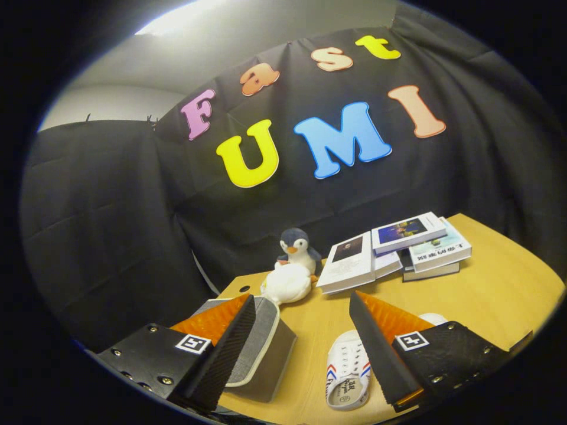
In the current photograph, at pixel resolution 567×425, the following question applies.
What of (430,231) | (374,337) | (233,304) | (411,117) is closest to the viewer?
(374,337)

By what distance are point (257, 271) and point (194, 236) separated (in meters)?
0.468

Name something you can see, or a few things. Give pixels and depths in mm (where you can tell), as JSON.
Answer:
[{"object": "white plush toy", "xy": [287, 283], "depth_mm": 555}, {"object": "wooden table", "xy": [485, 289]}, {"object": "white sneaker", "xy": [348, 369]}, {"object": "plush penguin", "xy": [298, 248], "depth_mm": 664}, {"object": "grey fabric storage box", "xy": [267, 348]}]

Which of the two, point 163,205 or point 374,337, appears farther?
point 163,205

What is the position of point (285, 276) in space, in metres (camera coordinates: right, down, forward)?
(0.004, 0.229, 0.576)

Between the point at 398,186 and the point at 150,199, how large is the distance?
1.274m

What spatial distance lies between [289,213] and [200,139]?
2.315 ft

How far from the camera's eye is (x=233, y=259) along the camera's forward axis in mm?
1085

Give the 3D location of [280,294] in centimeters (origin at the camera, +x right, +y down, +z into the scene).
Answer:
(-1.3, 28.6, 54.6)

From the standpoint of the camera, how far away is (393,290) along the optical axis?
40.6cm

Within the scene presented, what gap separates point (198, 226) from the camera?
1103 mm

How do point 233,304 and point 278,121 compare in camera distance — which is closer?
point 233,304

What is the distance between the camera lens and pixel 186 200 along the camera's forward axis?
42.38 inches

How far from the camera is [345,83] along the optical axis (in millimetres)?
660

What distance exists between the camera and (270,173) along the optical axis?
89.0cm

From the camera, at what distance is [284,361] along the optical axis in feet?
1.017

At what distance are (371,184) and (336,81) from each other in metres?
0.587

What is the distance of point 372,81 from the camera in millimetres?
608
